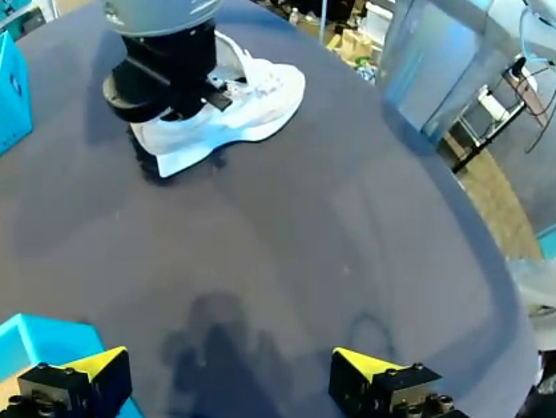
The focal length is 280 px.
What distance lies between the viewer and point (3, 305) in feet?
0.798

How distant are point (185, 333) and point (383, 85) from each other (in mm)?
906

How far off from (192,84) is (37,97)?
482 millimetres

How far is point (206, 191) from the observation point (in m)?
0.372

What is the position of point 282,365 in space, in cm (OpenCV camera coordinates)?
(1.1, 18.0, 29.3)

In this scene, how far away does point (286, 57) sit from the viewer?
536 millimetres

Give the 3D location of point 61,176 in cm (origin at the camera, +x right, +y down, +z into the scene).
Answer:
(-33.5, -6.4, 34.8)

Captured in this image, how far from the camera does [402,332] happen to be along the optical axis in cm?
33.5

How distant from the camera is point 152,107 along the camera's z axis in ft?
0.731

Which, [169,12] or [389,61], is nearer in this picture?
[169,12]

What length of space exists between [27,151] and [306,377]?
591mm

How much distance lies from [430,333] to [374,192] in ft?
0.747

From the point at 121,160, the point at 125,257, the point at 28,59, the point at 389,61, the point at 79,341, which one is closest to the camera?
the point at 79,341

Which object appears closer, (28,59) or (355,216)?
(355,216)

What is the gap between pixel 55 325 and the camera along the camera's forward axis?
18.7cm

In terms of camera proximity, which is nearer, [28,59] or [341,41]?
[28,59]

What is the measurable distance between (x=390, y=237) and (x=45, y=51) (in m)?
0.949

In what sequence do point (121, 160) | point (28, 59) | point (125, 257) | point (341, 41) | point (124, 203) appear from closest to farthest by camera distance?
point (125, 257)
point (124, 203)
point (121, 160)
point (28, 59)
point (341, 41)

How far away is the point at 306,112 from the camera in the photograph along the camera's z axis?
46.7 cm

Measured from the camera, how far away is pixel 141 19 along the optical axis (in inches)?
5.77

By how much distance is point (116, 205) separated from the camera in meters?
0.342

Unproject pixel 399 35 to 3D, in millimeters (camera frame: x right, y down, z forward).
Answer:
(391, -536, 685)

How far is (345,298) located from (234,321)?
0.468 ft
